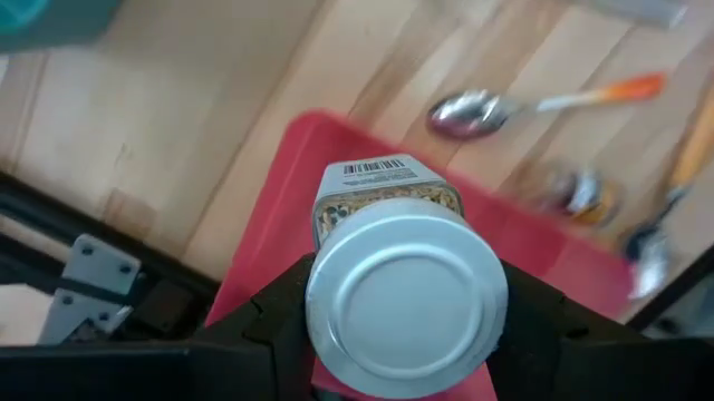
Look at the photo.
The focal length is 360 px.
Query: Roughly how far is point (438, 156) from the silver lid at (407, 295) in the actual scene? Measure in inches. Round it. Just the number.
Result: 8
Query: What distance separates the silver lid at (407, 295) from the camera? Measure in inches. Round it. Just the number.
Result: 3
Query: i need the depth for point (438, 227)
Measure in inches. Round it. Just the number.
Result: 3
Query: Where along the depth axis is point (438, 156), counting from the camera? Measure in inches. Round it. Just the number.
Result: 11
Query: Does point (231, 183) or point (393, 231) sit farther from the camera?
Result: point (231, 183)
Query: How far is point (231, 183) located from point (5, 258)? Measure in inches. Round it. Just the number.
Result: 8
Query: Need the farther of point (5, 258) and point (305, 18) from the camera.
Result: point (5, 258)
